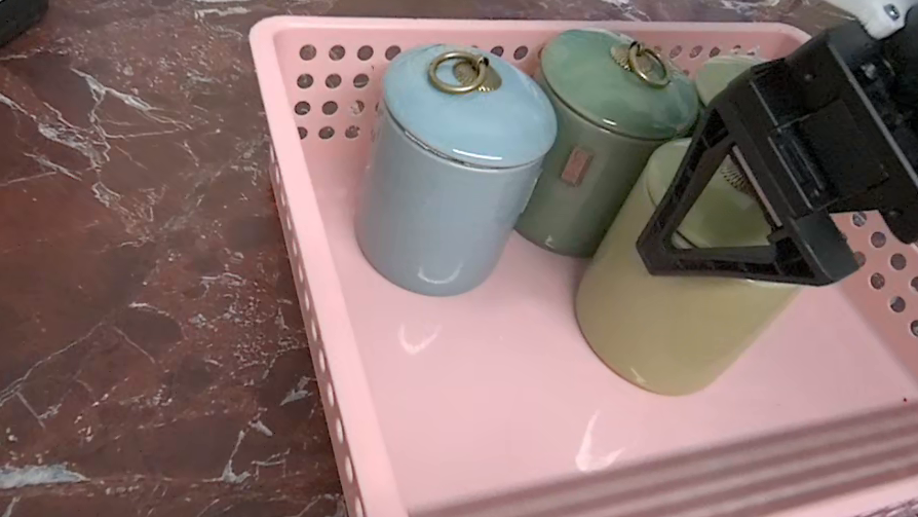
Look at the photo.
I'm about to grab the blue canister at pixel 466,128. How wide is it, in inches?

I'd say 3 in.

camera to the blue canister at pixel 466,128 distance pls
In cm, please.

It's about 29 cm away.

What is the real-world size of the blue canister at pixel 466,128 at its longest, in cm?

close to 11 cm

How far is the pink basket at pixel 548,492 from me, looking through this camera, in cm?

Roughly 29 cm from the viewpoint.

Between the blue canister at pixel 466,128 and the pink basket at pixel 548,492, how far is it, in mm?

Somewhere around 145 mm.

